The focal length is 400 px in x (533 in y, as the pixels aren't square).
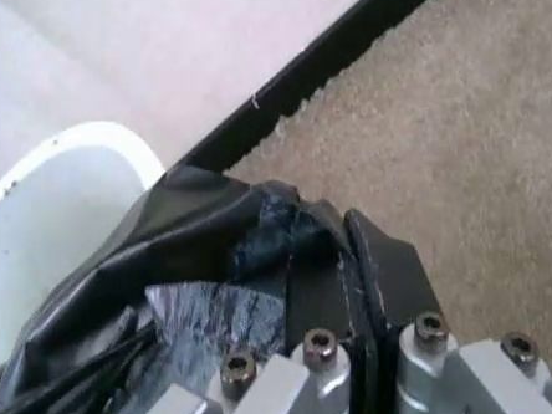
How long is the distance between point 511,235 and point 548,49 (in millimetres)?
160

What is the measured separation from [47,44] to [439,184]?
1.400 ft

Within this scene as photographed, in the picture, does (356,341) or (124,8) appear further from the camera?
(124,8)

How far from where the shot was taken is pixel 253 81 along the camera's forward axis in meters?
0.52

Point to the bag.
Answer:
(200,292)

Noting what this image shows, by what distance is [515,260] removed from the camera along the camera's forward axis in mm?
347

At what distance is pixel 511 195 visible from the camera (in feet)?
1.21

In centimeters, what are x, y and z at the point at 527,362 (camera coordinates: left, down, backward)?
(-5.1, 2.4, -7.7)

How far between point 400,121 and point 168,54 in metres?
0.28

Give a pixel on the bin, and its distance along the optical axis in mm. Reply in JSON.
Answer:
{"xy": [39, 218], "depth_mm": 283}

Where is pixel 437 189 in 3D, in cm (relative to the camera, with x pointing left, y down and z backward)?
(-16.9, -1.4, -41.1)

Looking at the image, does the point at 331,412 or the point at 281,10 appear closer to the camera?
the point at 331,412

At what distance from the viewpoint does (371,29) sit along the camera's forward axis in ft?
1.68

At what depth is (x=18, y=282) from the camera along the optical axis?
0.29m

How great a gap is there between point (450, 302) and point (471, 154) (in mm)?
120

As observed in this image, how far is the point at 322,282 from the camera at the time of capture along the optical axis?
108 millimetres

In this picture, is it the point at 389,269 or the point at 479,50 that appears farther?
the point at 479,50

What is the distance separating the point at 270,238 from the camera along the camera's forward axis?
0.13 m

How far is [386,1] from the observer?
1.635 feet
